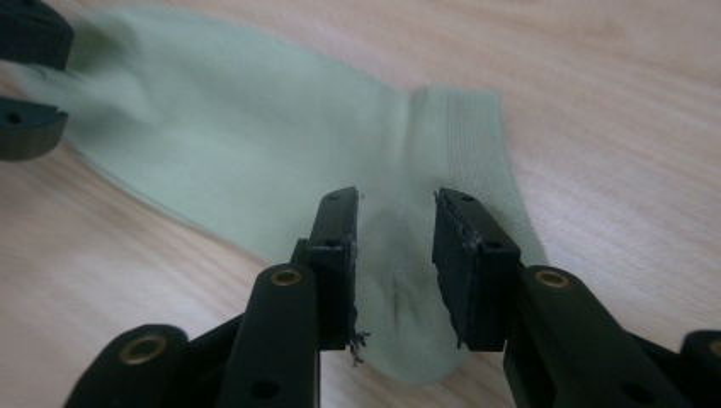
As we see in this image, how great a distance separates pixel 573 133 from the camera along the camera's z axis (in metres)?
0.139

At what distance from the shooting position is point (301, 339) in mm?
57

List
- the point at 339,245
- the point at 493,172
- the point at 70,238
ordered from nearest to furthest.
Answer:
the point at 339,245 < the point at 493,172 < the point at 70,238

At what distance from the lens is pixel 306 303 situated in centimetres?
6.5

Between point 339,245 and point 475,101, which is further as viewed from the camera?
point 475,101

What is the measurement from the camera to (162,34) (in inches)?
5.84

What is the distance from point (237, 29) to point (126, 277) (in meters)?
0.106

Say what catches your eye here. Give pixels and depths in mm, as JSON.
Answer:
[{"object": "cuff", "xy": [463, 145], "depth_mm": 119}]

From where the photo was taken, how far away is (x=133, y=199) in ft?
0.461

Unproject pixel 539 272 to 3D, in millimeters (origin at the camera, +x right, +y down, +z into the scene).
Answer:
(36, 13, 73)

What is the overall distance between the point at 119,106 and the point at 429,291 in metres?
0.134

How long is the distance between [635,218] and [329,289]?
0.391 ft

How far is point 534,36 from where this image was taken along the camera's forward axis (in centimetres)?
14.9

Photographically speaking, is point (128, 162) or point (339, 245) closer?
point (339, 245)

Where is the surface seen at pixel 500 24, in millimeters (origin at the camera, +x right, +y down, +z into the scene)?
(58, -74, 151)

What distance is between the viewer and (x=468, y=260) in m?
0.077

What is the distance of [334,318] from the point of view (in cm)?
7.7

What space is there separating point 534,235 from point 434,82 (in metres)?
0.069
